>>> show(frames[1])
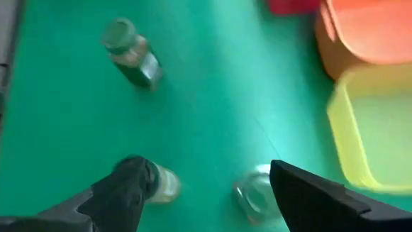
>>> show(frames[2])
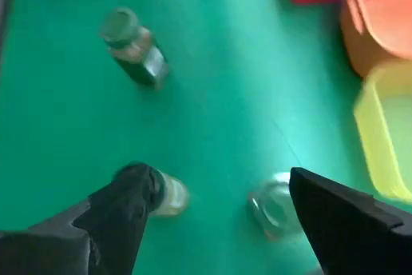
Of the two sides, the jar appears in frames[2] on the left.
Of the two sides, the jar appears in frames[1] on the left.
